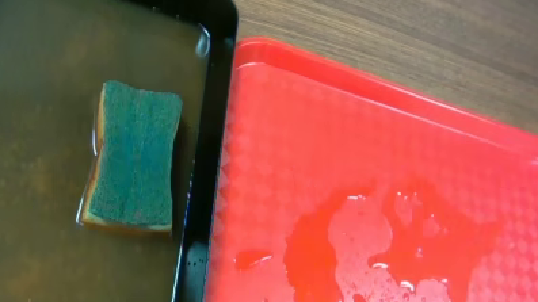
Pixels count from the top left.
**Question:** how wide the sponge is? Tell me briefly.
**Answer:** 5 centimetres

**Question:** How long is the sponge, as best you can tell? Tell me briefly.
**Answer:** I'd put the sponge at 9 centimetres.

